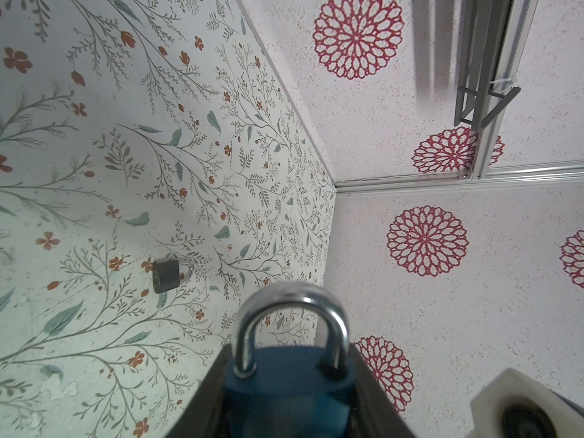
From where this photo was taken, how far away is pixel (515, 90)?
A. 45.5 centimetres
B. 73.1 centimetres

A. 45.5 centimetres

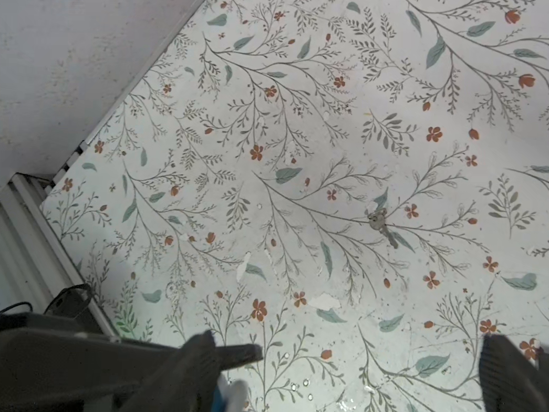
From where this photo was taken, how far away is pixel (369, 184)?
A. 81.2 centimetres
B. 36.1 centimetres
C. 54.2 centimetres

B. 36.1 centimetres

